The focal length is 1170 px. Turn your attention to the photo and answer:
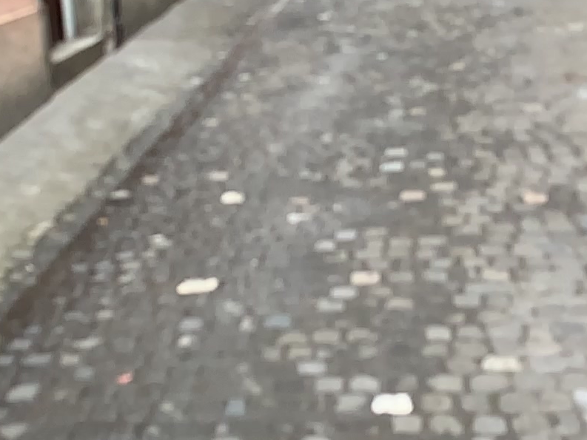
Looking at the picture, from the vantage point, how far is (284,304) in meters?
3.67

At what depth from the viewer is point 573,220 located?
4161 mm

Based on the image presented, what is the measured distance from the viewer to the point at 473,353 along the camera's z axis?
3262 millimetres

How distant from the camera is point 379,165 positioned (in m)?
4.96

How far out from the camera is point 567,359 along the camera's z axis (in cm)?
320

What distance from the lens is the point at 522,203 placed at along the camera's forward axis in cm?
436

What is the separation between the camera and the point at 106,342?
3493mm

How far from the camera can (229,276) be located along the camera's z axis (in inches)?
154
